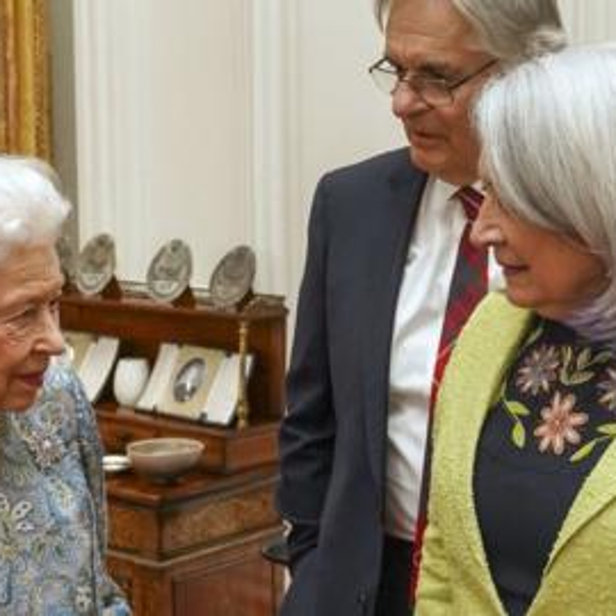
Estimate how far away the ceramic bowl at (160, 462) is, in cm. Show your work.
Opposite edges: (125, 452), (204, 452)
Actual span ≈ 21.7 cm
Apparent span = 204 − 125 = 79 px
Focal length ≈ 1420 px
Depth = focal length × actual span / apparent span = 1420 × 21.7 / 79 = 390.1 cm
